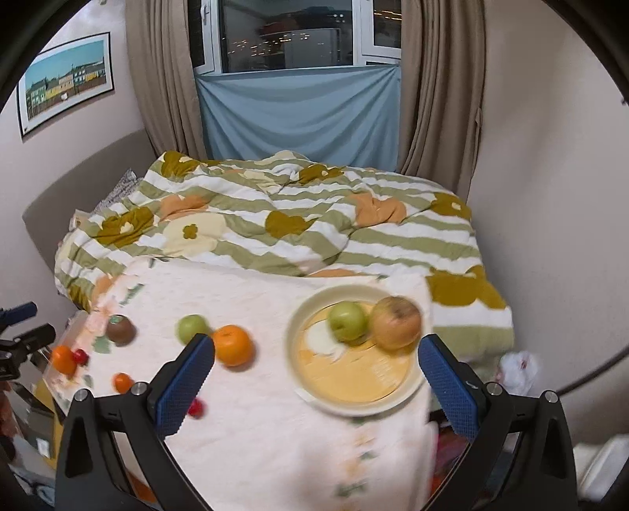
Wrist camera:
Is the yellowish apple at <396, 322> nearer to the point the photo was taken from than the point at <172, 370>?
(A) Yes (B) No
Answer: (B)
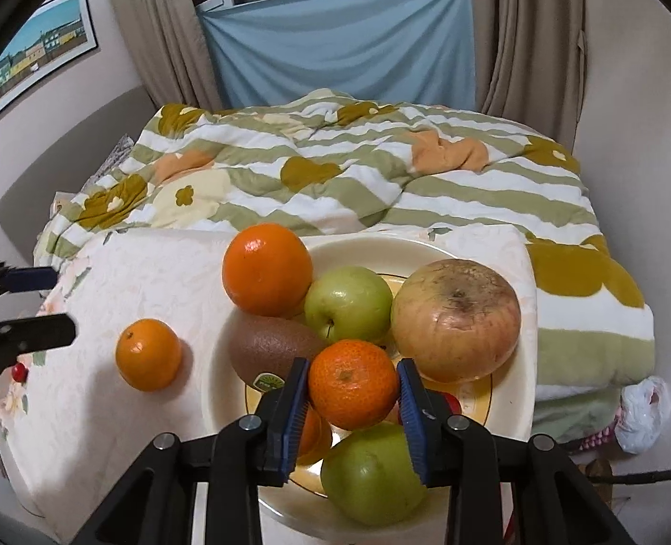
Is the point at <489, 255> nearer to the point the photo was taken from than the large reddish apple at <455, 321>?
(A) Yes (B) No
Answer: (B)
